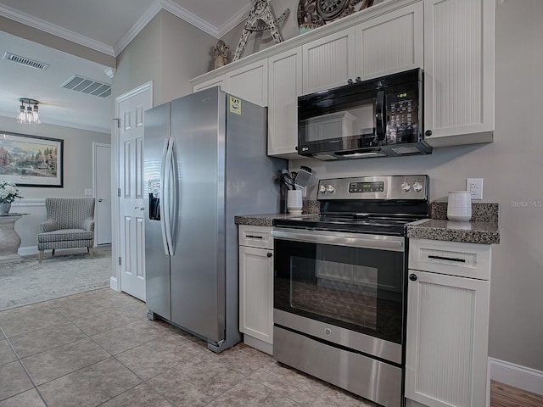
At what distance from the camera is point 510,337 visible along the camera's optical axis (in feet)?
5.67

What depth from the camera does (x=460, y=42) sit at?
5.21ft

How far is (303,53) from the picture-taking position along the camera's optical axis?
2.21 m

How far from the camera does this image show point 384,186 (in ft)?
6.75

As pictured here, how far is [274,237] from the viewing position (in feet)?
6.29

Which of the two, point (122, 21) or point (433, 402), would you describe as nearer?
point (433, 402)

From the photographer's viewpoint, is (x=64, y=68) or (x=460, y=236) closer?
(x=460, y=236)

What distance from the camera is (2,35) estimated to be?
2.80 metres

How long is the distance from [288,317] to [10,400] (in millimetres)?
1528

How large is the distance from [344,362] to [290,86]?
1.89 metres

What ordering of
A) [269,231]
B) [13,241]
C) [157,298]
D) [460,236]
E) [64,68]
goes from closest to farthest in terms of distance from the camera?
1. [460,236]
2. [269,231]
3. [157,298]
4. [64,68]
5. [13,241]

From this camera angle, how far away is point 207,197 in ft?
6.70

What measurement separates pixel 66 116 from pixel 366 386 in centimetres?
647

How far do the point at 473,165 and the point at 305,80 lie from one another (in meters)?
1.24

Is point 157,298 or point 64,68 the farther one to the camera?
point 64,68

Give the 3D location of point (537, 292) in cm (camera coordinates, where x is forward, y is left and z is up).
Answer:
(165, -147, -49)

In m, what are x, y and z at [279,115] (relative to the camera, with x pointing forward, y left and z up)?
(2.34, -0.06, 0.69)

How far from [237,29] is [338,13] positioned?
4.38 ft

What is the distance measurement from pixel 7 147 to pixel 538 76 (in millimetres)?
7140

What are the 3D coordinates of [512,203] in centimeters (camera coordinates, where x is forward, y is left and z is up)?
(170, -137, 0)

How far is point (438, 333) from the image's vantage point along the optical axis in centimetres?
136

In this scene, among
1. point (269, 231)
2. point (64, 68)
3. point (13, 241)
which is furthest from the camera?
point (13, 241)

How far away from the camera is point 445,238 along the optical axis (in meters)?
1.31
